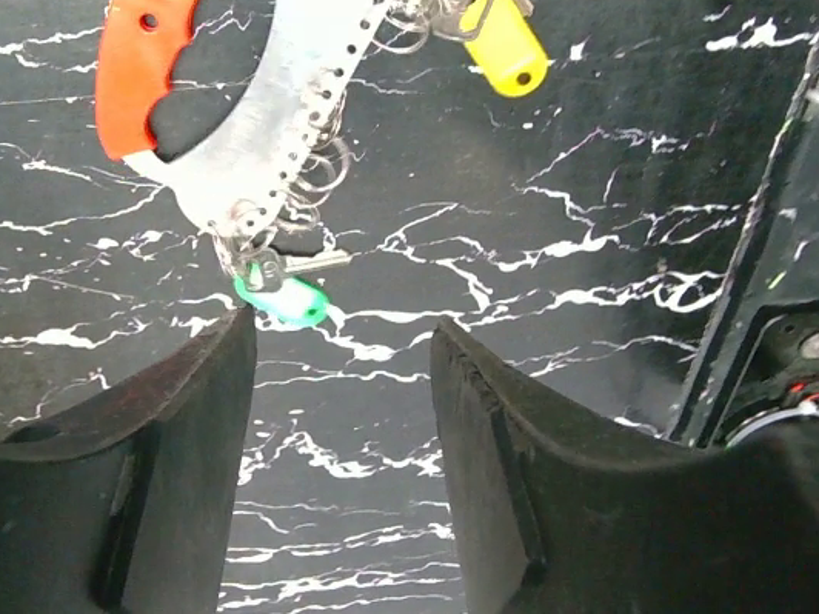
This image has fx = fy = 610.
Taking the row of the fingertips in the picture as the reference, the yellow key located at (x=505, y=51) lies above it.
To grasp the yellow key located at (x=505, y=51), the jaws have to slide right.
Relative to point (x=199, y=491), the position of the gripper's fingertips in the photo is higher.
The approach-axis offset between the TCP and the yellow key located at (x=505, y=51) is 12.5 cm.
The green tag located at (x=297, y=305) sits 15.0 cm from the gripper's fingertips.
